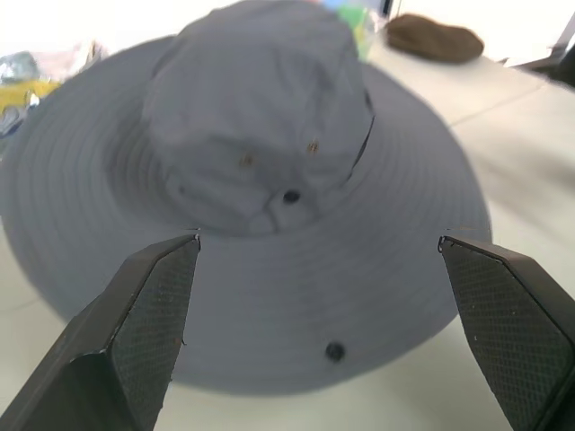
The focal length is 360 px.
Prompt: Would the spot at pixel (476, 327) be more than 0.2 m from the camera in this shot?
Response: no

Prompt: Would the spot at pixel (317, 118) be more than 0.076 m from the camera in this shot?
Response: yes

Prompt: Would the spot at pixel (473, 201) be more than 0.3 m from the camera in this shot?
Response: no

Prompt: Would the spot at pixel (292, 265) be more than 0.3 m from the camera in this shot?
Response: no

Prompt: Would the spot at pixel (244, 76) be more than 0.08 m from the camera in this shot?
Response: yes

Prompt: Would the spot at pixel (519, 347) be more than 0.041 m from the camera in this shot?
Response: yes

